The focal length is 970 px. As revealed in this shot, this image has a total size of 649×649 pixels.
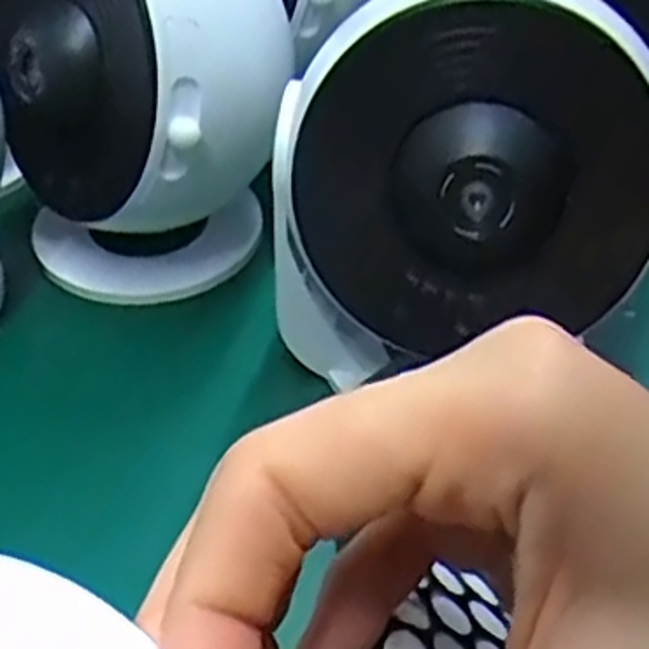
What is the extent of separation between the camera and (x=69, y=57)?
0.978ft

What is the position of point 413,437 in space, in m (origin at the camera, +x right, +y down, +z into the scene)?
(0.011, 0.014, 0.120)

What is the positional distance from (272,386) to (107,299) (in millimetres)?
73

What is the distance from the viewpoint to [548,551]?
118mm

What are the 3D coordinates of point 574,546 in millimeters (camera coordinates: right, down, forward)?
(30, 26, 117)

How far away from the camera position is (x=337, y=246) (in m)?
0.266

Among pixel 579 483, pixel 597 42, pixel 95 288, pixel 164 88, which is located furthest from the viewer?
pixel 95 288

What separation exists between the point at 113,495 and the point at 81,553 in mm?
20

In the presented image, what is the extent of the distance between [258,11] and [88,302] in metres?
0.116

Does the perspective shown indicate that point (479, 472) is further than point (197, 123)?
No

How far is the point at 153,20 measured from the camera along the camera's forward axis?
276 mm

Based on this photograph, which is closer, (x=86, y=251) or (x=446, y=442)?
(x=446, y=442)

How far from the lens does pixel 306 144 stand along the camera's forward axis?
10.23 inches

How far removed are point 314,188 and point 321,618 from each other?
0.440ft

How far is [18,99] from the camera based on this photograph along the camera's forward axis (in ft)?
1.017

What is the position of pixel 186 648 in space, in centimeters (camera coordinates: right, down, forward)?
(-1.7, 4.0, 11.9)

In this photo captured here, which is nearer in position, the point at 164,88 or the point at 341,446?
the point at 341,446

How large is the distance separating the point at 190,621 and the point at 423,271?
158 mm

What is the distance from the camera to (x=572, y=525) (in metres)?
0.116

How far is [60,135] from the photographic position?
0.312m

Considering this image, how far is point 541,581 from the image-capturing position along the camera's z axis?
0.119 m

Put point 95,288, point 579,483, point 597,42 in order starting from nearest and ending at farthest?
1. point 579,483
2. point 597,42
3. point 95,288

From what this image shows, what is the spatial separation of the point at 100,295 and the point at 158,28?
0.339ft
